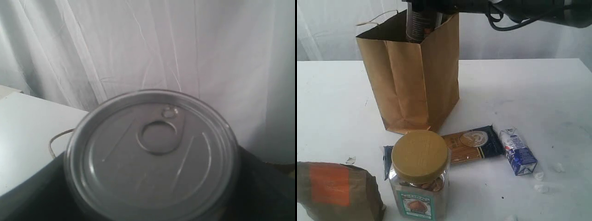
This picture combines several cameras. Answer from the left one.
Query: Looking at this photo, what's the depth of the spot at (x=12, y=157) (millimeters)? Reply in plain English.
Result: From where the picture was taken, the spot at (x=12, y=157) is about 635 millimeters away.
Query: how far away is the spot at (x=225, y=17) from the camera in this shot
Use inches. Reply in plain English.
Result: Measured from the camera, the spot at (x=225, y=17) is 17.9 inches away.
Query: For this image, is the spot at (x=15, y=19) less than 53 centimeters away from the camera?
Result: No.
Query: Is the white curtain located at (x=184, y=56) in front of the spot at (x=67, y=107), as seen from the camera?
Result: Yes.
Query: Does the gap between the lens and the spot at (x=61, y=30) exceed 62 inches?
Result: No.
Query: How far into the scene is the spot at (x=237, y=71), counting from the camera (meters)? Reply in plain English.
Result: The camera is separated from the spot at (x=237, y=71) by 0.504 meters.
